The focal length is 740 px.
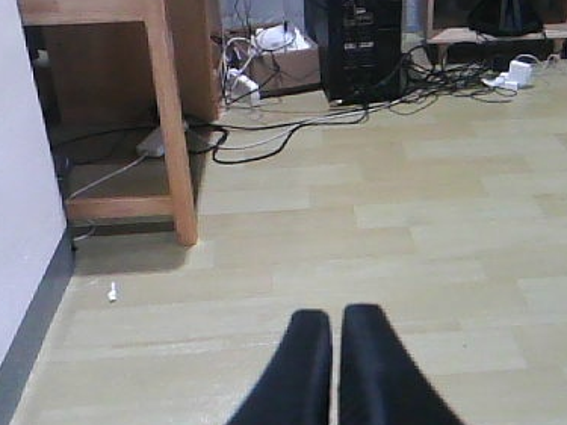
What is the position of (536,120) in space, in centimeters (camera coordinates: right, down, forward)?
(81.7, -29.8, 236.2)

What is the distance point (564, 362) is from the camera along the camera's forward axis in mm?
1420

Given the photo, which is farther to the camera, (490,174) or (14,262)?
(490,174)

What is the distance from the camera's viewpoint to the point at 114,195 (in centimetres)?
208.9

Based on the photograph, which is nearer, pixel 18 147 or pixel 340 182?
pixel 18 147

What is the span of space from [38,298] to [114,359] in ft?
0.68

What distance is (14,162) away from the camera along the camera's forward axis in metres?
1.45

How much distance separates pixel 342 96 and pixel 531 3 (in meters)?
0.88

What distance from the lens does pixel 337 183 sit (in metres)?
2.08

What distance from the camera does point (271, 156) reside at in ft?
7.37

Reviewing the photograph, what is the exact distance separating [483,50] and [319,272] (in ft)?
5.05

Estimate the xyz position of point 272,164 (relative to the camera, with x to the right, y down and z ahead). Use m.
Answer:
(-0.031, -0.143, 2.206)

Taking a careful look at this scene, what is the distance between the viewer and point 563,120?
2.35 metres

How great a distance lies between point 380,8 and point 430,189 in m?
0.72

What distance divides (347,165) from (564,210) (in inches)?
24.56

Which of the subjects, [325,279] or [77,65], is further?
[77,65]

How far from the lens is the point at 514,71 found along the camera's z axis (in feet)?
8.60

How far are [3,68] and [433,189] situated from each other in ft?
3.67

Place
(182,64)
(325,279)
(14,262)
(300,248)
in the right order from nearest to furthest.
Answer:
(14,262) → (325,279) → (300,248) → (182,64)

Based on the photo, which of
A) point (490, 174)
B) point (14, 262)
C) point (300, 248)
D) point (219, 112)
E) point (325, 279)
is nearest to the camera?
point (14, 262)

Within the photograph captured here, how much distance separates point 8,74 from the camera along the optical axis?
1.43 m

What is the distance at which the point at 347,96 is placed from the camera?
2.53 meters

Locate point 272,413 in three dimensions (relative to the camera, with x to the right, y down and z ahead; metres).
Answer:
(-0.001, 0.023, 0.087)
